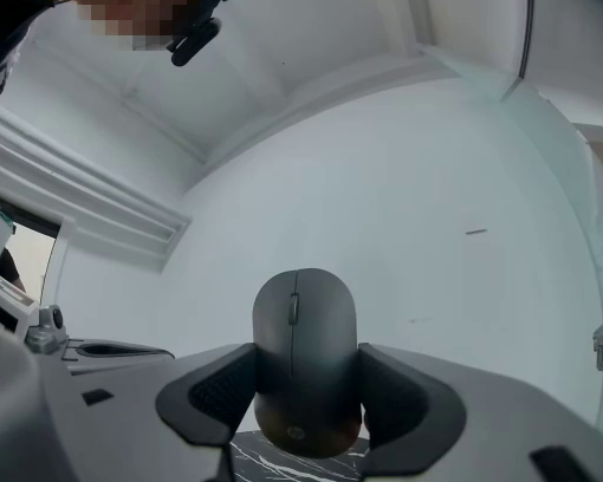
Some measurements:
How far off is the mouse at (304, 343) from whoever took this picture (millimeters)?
approximately 90 mm
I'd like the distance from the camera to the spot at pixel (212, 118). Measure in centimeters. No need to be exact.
approximately 166 cm
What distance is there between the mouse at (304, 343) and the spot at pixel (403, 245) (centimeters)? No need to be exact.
approximately 65 cm
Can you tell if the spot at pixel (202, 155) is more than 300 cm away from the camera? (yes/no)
no
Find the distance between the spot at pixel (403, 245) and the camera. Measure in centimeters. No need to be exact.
approximately 61 cm
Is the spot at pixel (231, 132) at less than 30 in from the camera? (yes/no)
no
